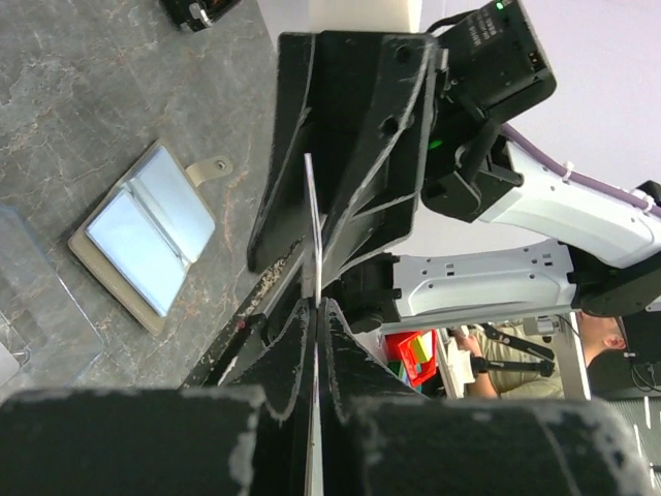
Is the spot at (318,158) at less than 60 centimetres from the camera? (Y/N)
Y
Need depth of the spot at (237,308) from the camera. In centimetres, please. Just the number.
48.9
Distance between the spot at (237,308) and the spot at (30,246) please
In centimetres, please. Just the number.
23.3
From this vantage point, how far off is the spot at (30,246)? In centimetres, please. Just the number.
28.7
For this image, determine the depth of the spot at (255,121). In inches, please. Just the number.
24.1
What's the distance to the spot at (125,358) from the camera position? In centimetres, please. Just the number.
34.0
